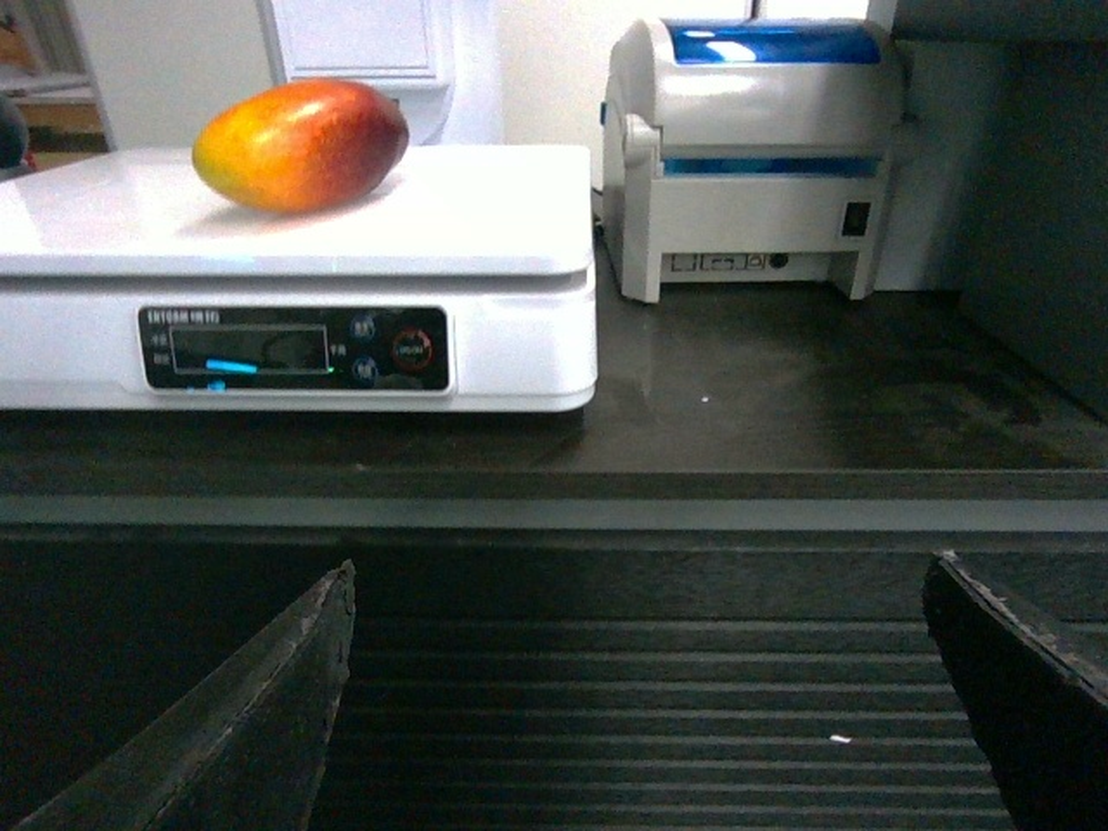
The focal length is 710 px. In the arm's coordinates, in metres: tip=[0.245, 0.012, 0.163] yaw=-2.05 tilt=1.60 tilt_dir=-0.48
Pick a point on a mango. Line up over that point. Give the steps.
Mango: pixel (305, 146)
Spot straight below the gripper: below the picture
Error right in the picture ≈ -0.130 m
Error up in the picture ≈ 0.258 m
Picture right, in the arm's axes = (cos(yaw), sin(yaw)) = (cos(-2.05), sin(-2.05)) = (-0.461, -0.887)
Picture up, in the arm's axes = (-sin(yaw), cos(yaw)) = (0.887, -0.461)
Move = error right × picture right + error up × picture up = -0.130 × (-0.461, -0.887) + 0.258 × (0.887, -0.461) = (0.289, -0.004) m
Goal = tip + move = (0.245, 0.012) + (0.289, -0.004) = (0.534, 0.008) m
Length of the move = √(0.289² + (-0.004)²) = 0.289 m
Lined up already (within 0.02 m)? 0.289 ≥ 0.02, so no
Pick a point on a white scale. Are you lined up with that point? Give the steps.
White scale: pixel (440, 293)
Spot straight below the gripper: below the picture
Error right in the picture ≈ -0.064 m
Error up in the picture ≈ 0.208 m
Picture right, in the arm's axes = (cos(yaw), sin(yaw)) = (cos(-2.05), sin(-2.05)) = (-0.461, -0.887)
Picture up, in the arm's axes = (-sin(yaw), cos(yaw)) = (0.887, -0.461)
Move = error right × picture right + error up × picture up = -0.064 × (-0.461, -0.887) + 0.208 × (0.887, -0.461) = (0.214, -0.039) m
Goal = tip + move = (0.245, 0.012) + (0.214, -0.039) = (0.459, -0.027) m
Length of the move = √(0.214² + (-0.039)²) = 0.218 m
Lined up (within 0.02 m)? 0.218 ≥ 0.02, so no
